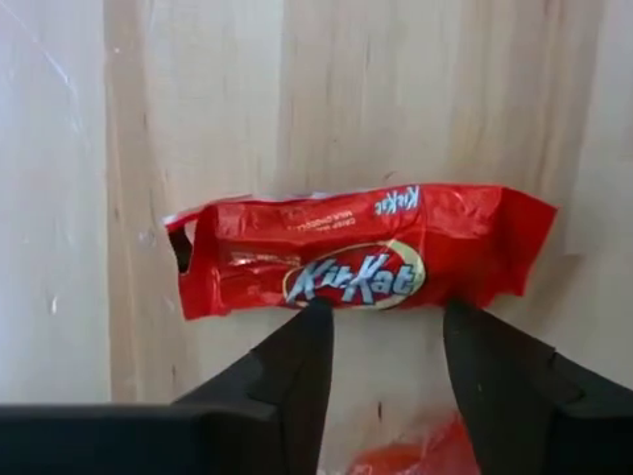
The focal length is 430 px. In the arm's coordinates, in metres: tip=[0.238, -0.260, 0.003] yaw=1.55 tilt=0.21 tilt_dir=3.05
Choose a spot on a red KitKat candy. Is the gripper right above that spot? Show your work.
Red KitKat candy: at (360, 251)
Spot straight below the gripper: (387, 307)
Offset right in the image ≈ -0.008 m
Offset up in the image ≈ 0.018 m
Image right, in the arm's axes = (cos(yaw), sin(yaw)) = (cos(1.55), sin(1.55)) = (0.021, 1.000)
Image up, in the arm's axes = (-sin(yaw), cos(yaw)) = (-1.000, 0.021)
Move = offset right × image right + offset up × image up = -0.008 × (0.021, 1.000) + 0.018 × (-1.000, 0.021) = (-0.018, -0.008) m
Goal = tip + move = (0.238, -0.260) + (-0.018, -0.008) = (0.220, -0.268) m
Length of the move = √((-0.018)² + (-0.008)²) = 0.01970 m
Lined up (within 0.02 m)? 0.01970 < 0.02, so yes
